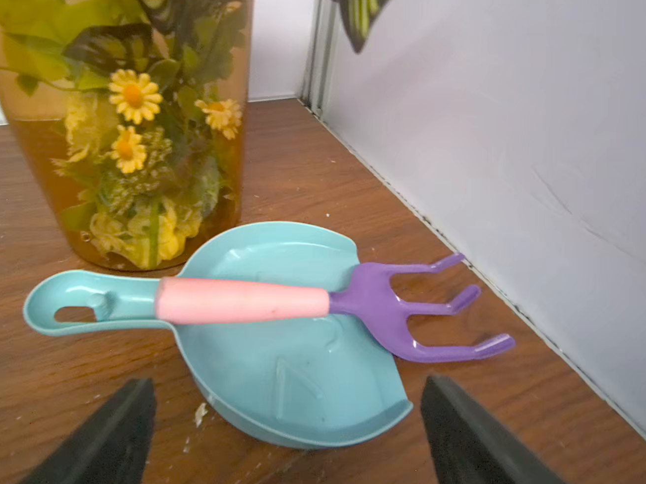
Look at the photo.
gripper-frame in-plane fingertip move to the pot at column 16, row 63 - left by 0.131 meters, then up by 0.074 meters
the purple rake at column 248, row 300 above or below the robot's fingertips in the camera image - above
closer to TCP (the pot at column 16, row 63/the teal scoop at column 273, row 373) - the teal scoop
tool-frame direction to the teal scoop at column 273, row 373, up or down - down
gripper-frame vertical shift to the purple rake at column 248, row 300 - down by 0.050 meters
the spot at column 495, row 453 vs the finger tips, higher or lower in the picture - lower
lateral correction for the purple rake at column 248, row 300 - left
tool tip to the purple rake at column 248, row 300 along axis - 0.096 meters
